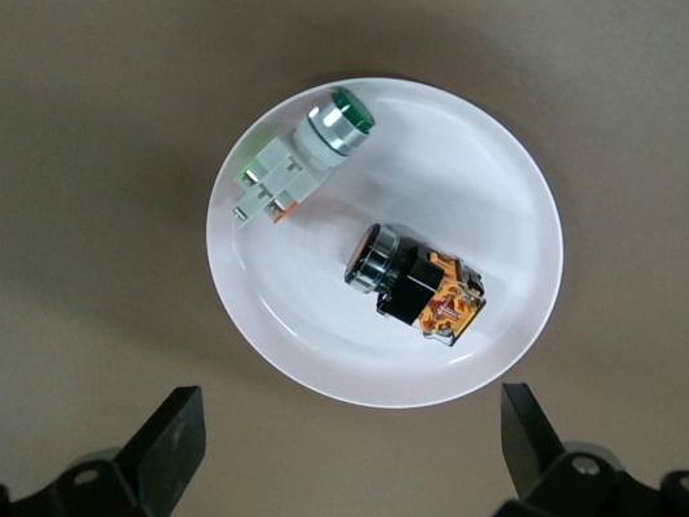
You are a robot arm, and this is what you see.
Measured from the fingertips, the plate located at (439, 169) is 12.8 centimetres away.
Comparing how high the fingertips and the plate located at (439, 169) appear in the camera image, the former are lower.
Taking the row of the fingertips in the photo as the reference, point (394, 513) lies below it.
